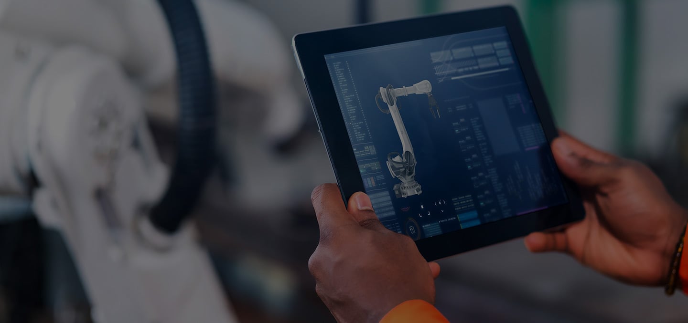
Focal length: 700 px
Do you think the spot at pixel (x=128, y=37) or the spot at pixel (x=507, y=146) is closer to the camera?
The spot at pixel (x=507, y=146)
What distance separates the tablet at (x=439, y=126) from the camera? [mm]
Approx. 556 mm
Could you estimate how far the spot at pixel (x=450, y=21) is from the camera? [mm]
Approx. 592 mm
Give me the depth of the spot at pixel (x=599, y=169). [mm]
Approx. 632 mm
